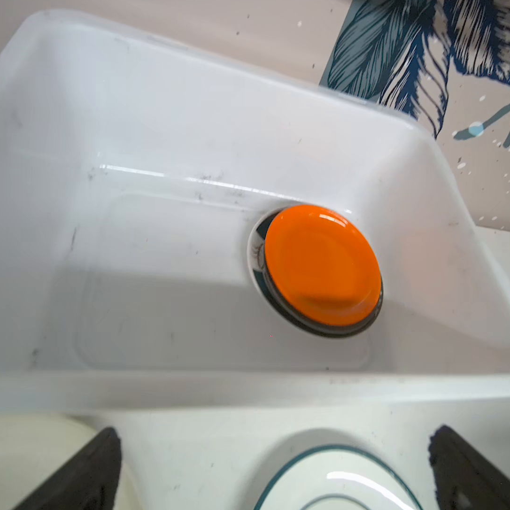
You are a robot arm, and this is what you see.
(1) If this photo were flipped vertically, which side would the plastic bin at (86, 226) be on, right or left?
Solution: Left
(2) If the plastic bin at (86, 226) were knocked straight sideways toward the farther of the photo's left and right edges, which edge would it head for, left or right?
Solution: Right
